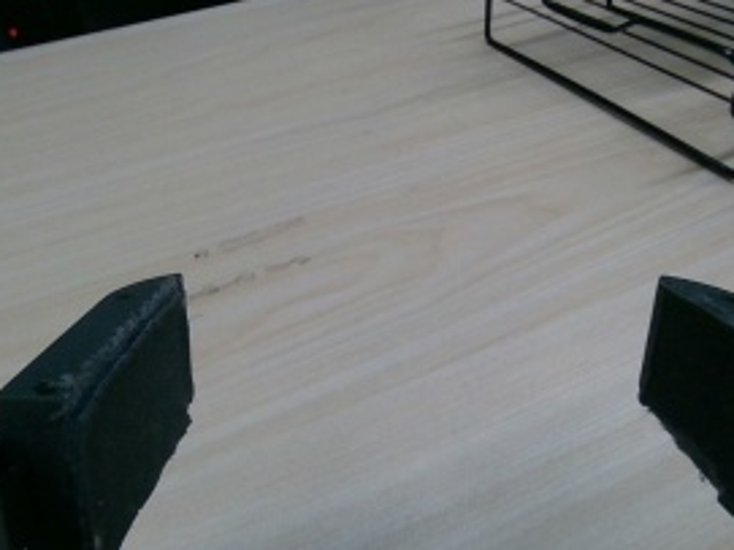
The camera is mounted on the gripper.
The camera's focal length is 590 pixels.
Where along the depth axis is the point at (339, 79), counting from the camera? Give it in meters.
roughly 0.375 m
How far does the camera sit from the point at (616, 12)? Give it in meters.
roughly 0.415 m
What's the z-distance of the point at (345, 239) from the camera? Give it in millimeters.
roughly 261 mm
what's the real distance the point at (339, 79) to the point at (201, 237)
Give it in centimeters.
roughly 16.2 cm
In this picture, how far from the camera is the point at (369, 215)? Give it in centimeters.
roughly 27.3 cm
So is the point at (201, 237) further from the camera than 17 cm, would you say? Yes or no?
yes
